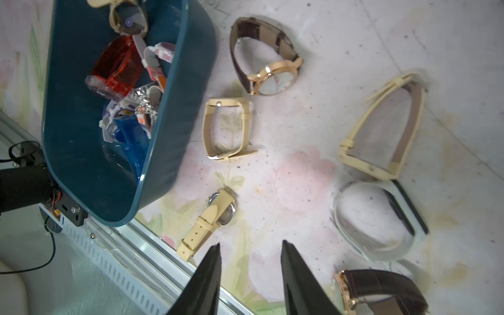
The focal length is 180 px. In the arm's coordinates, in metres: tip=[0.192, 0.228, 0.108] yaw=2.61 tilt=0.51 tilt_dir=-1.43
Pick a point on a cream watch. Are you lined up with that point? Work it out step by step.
Cream watch: at (218, 210)
Spot straight below the gripper: (280, 198)
Offset right in the picture ≈ -0.063 m
Offset up in the picture ≈ -0.013 m
Picture right, in the arm's axes = (cos(yaw), sin(yaw)) = (cos(2.61), sin(2.61)) = (-0.862, 0.507)
Picture up, in the arm's axes = (-sin(yaw), cos(yaw)) = (-0.507, -0.862)
Move = offset right × picture right + offset up × picture up = -0.063 × (-0.862, 0.507) + (-0.013) × (-0.507, -0.862) = (0.061, -0.021) m
Goal = tip + move = (0.192, 0.228) + (0.061, -0.021) = (0.253, 0.207) m
Length of the move = √(0.061² + (-0.021)²) = 0.065 m
Lined up (within 0.02 m)? 0.065 ≥ 0.02, so no
